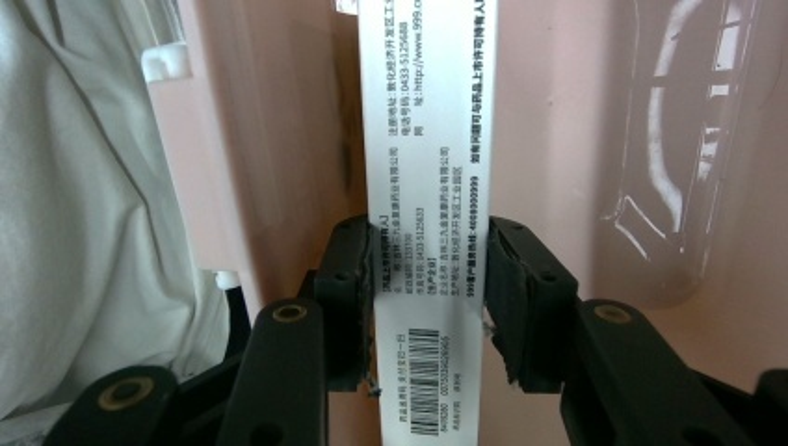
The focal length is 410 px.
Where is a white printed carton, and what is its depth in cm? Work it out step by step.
Position in the image: (428, 140)
Endpoints: (370, 223), (487, 223)
Apparent size = 487 - 370 = 117 px
Actual size ≈ 2.3 cm
Depth = focal length · actual size / apparent size = 410 · 2.3 / 117 = 8.1 cm
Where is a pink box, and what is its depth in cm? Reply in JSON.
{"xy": [560, 112], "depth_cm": 17.0}
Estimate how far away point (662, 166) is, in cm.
17.2
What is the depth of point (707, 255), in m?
0.183
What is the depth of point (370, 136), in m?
0.074
